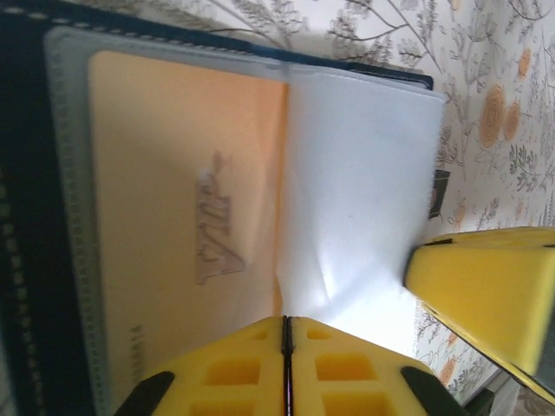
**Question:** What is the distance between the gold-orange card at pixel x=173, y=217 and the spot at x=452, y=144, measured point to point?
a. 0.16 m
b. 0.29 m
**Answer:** a. 0.16 m

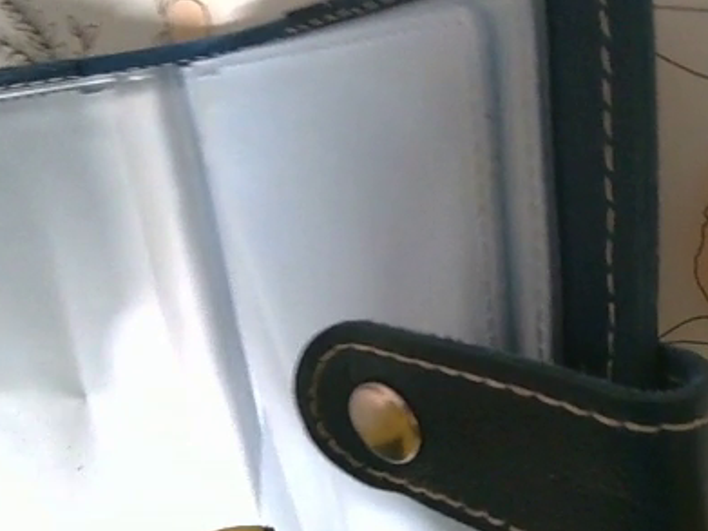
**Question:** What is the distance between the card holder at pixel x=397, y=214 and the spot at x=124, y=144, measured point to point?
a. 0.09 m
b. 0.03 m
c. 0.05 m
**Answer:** c. 0.05 m

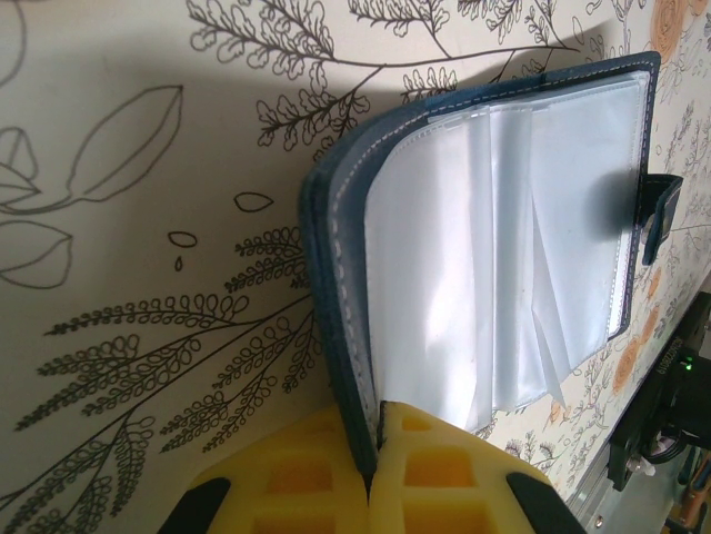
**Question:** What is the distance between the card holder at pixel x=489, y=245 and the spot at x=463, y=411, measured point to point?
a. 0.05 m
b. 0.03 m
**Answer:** a. 0.05 m

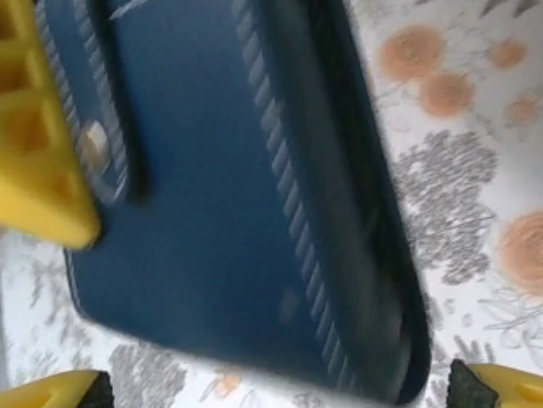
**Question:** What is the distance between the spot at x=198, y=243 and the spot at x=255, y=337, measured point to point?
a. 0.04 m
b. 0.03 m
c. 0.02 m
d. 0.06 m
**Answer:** c. 0.02 m

